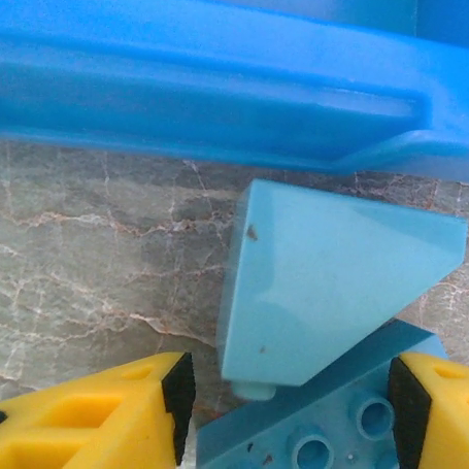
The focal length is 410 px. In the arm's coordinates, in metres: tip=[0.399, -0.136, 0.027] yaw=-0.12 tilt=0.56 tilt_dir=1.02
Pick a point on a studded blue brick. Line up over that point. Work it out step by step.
Studded blue brick: pixel (333, 422)
Spot straight below the gripper: (290, 372)
Offset right in the image: about 0.008 m
Offset up in the image: about -0.010 m
Image right, in the arm's axes = (cos(yaw), sin(yaw)) = (cos(-0.12), sin(-0.12)) = (0.993, -0.120)
Image up, in the arm's axes = (-sin(yaw), cos(yaw)) = (0.120, 0.993)
Move = offset right * image right + offset up * image up = 0.008 * (0.993, -0.120) + (-0.010) * (0.120, 0.993) = (0.007, -0.011) m
Target = tip + move = (0.399, -0.136) + (0.007, -0.011) = (0.406, -0.147) m
Length of the move = sqrt(0.007^2 + (-0.011)^2) = 0.013 m
Lined up already (within 0.02 m)? 0.013 < 0.02, so yes
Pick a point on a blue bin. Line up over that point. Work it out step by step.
Blue bin: pixel (468, 77)
Spot straight below the gripper: (290, 372)
Offset right in the image: about 0.019 m
Offset up in the image: about 0.054 m
Image right, in the arm's axes = (cos(yaw), sin(yaw)) = (cos(-0.12), sin(-0.12)) = (0.993, -0.120)
Image up, in the arm's axes = (-sin(yaw), cos(yaw)) = (0.120, 0.993)
Move = offset right * image right + offset up * image up = 0.019 * (0.993, -0.120) + 0.054 * (0.120, 0.993) = (0.025, 0.051) m
Target = tip + move = (0.399, -0.136) + (0.025, 0.051) = (0.424, -0.085) m
Length of the move = sqrt(0.025^2 + 0.051^2) = 0.057 m
Lined up already (within 0.02 m)? 0.057 >= 0.02, so no
